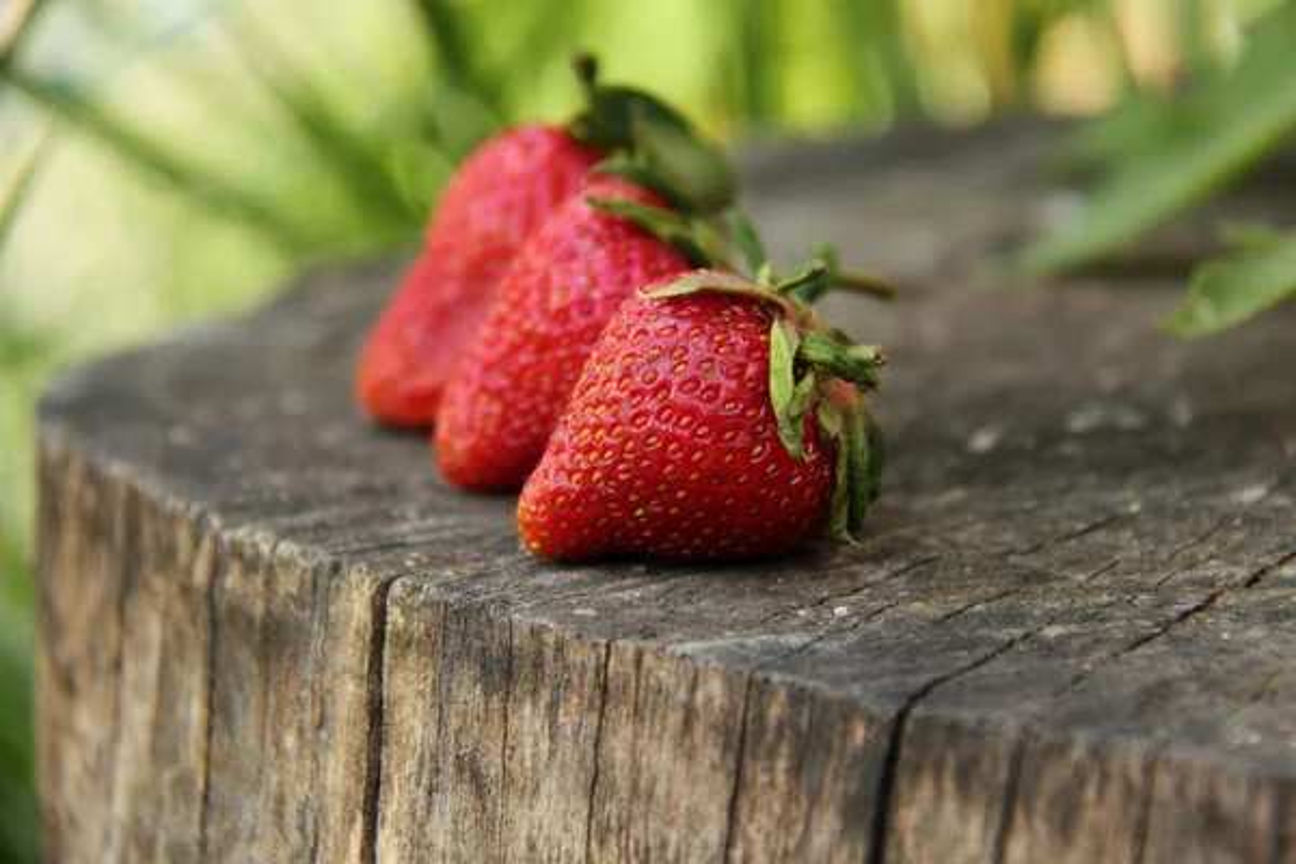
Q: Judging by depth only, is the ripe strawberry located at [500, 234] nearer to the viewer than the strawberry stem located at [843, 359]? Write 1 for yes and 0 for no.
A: 0
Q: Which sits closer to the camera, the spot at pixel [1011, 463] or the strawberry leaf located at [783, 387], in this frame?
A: The strawberry leaf located at [783, 387] is the nearer one.
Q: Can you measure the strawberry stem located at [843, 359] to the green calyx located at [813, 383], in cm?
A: Roughly 0.4 cm in a straight line.
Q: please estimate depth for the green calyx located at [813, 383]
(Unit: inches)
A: About 10.2 in from the camera.
